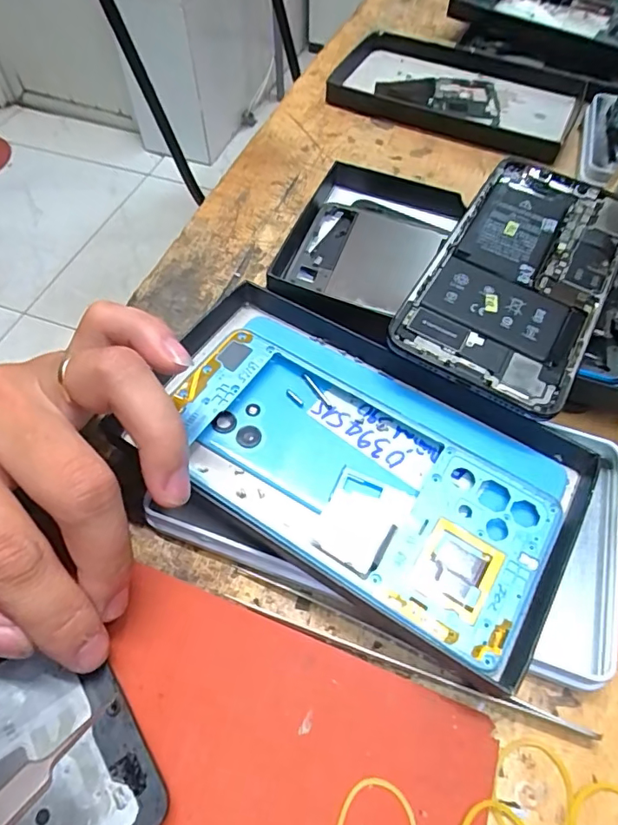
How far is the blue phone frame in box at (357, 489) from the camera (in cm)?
20.8
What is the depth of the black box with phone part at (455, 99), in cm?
37.7
